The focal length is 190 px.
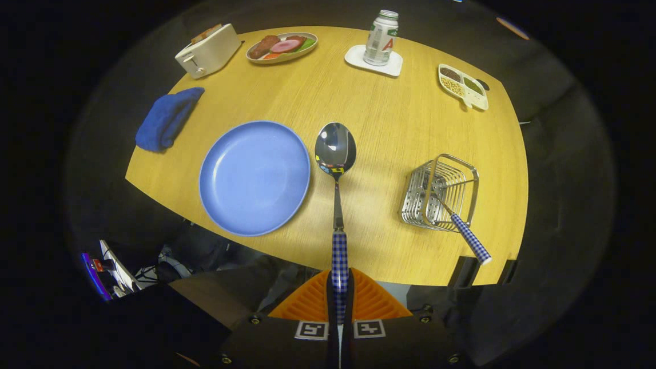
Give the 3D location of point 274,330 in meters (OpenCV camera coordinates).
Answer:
(-0.025, 0.070, 0.053)

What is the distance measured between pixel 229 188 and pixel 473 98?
24.09 inches

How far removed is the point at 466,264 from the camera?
251mm

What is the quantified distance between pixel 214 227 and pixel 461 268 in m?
0.478

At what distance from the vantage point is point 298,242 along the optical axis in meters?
0.291

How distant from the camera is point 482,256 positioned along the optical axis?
0.411 feet

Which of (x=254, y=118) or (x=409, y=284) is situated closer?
(x=409, y=284)

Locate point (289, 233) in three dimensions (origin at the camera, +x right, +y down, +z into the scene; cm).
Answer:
(-6.5, 9.1, 29.5)

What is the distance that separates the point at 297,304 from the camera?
83 mm

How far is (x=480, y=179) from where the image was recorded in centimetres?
29.2

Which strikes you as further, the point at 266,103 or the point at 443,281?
the point at 266,103

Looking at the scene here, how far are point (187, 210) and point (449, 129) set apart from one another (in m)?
0.575

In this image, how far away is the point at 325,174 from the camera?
0.313 metres

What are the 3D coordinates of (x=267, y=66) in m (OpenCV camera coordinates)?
(-0.163, -0.359, 0.380)

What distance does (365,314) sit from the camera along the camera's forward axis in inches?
2.81

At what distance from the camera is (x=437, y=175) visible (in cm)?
29.4

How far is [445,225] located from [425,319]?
266 mm

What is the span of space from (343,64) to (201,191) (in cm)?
44.0

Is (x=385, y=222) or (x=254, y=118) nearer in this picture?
(x=385, y=222)

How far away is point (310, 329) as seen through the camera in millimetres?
56

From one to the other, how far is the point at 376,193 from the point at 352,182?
0.148 ft
